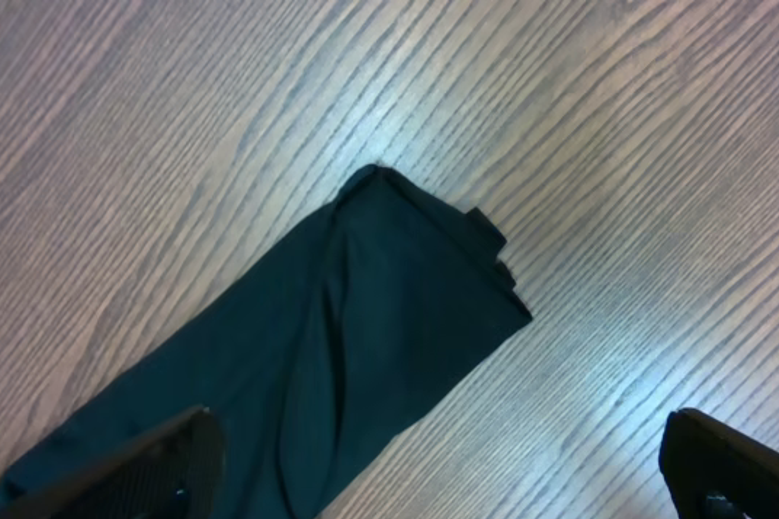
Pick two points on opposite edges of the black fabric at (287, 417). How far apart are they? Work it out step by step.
True size ≈ 15.0 cm
Opposite edges: (199, 314), (345, 485)
Size in the image = √((345 − 199)² + (485 − 314)²) = 225 px
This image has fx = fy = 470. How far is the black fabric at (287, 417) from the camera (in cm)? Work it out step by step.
Distance = focal length × true size ÷ size in the image = 470 × 15.0 ÷ 225 = 31.3 cm
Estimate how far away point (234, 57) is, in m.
0.28
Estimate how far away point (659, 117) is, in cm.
27.4
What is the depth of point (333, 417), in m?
0.30
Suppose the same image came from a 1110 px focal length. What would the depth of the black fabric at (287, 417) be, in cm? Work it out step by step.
Distance = focal length × true size ÷ size in the image = 1110 × 15.0 ÷ 225 = 74.0 cm
